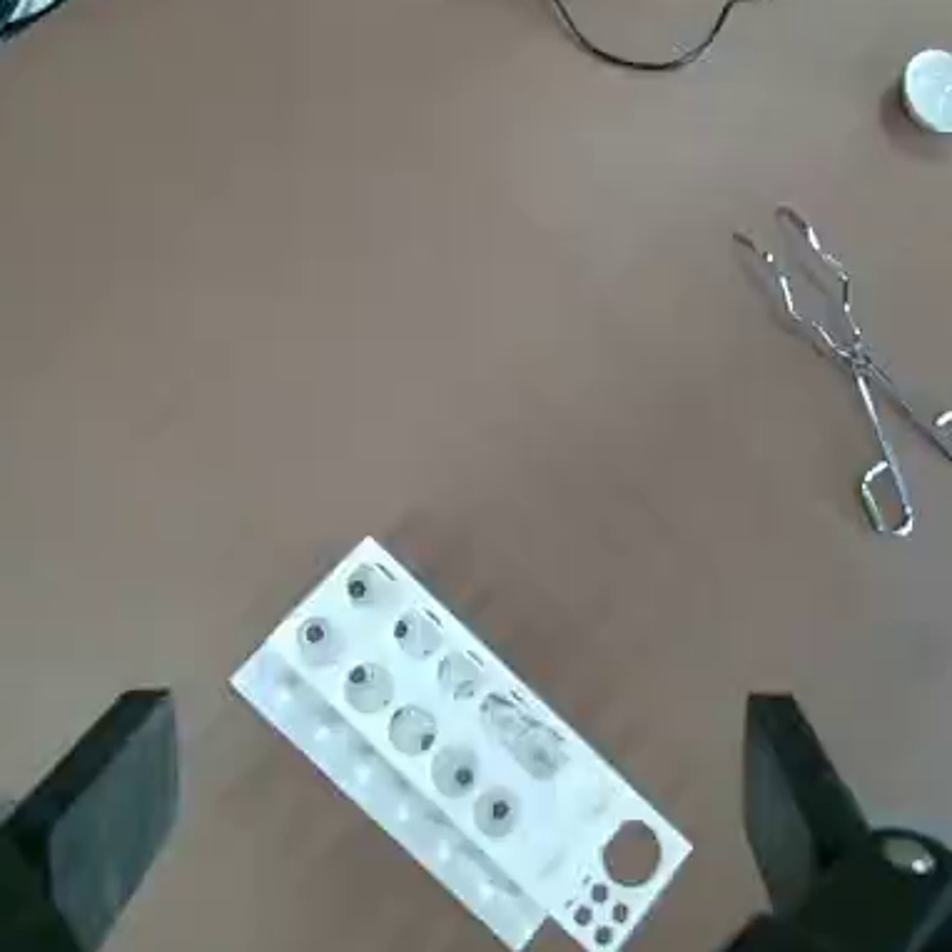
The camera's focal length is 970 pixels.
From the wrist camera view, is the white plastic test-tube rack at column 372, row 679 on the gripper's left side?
Yes.

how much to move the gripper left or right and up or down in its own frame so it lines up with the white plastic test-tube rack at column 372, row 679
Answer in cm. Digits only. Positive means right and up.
[-6.6, -12.3]

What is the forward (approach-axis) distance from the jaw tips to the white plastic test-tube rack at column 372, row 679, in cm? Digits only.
29.1

